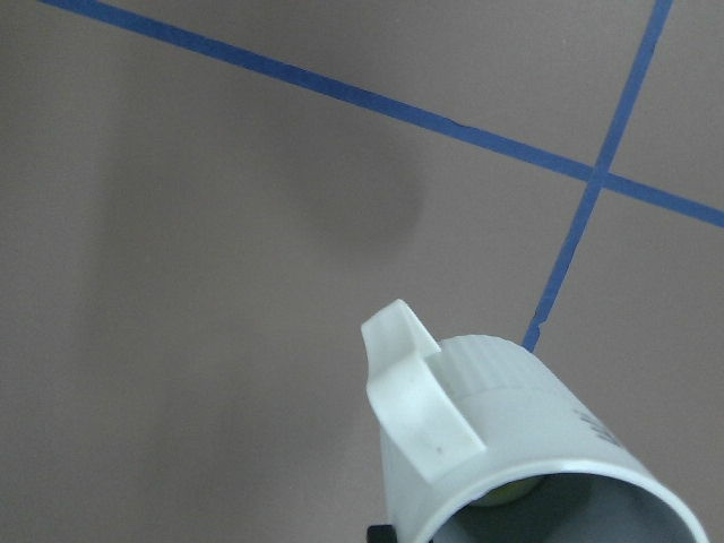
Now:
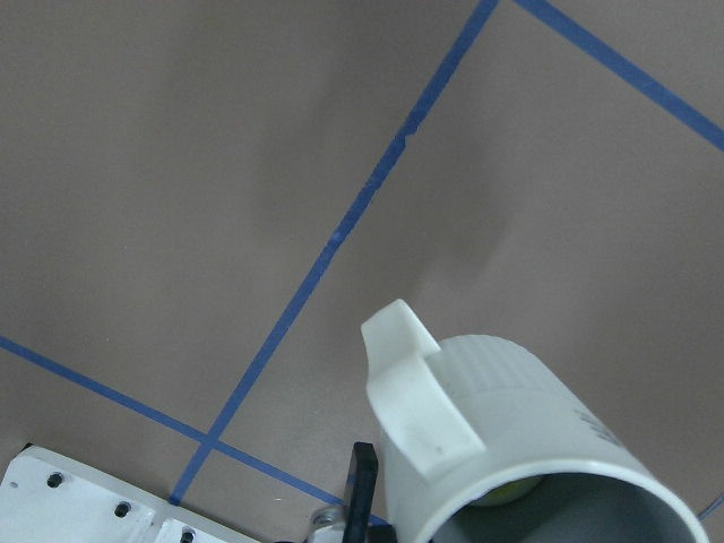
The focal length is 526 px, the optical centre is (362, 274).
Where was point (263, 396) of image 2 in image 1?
out of view
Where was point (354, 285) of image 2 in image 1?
hidden
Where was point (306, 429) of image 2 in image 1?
out of view
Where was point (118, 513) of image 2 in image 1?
out of view
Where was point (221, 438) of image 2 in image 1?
out of view
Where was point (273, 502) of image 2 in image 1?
out of view
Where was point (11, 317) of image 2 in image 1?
out of view
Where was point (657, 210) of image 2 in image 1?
out of view
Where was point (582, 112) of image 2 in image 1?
[694, 265]
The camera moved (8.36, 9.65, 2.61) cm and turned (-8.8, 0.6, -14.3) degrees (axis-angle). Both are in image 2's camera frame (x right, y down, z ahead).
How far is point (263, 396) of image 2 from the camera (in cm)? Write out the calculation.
Same point in image 1: out of view, so can't triangulate
Depth by eye ≈ 41.6 cm
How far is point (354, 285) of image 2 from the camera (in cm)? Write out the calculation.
Same point in image 1: hidden, so can't triangulate
Depth by eye ≈ 37.8 cm
